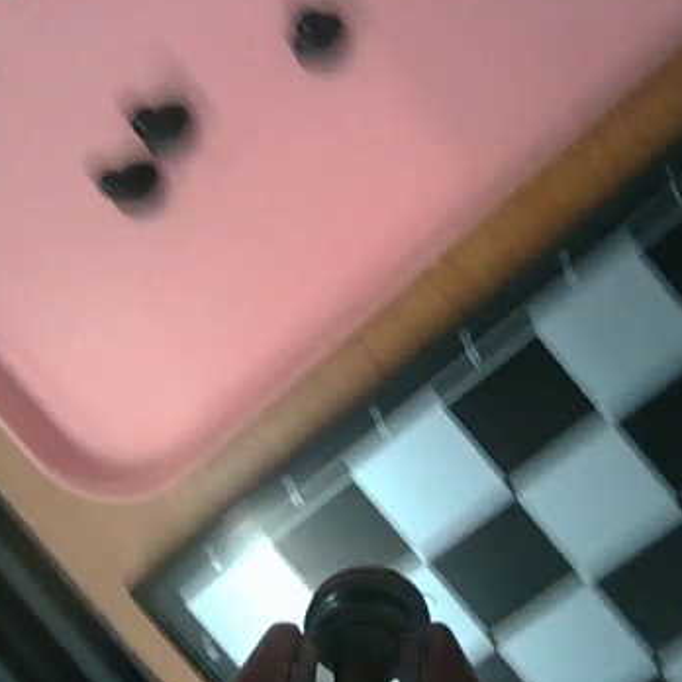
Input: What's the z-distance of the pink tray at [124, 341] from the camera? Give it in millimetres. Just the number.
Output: 228
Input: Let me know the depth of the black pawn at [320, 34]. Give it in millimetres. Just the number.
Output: 199
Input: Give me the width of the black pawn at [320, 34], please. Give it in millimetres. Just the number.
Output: 14
